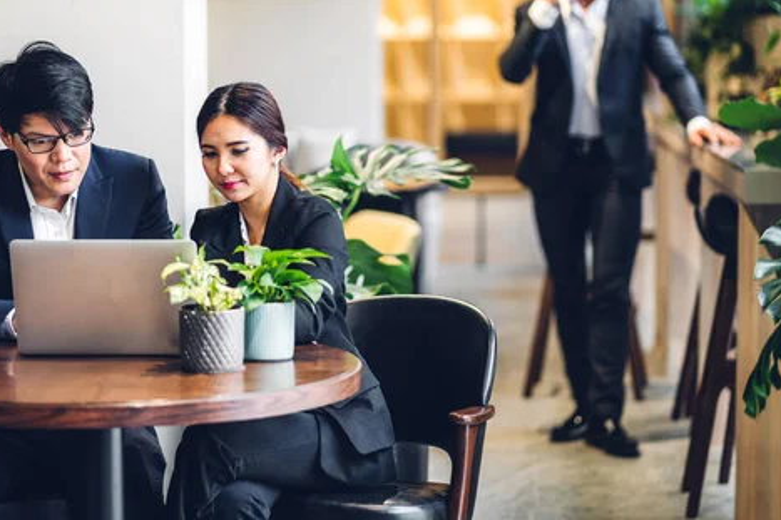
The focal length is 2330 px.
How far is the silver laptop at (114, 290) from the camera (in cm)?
421.6
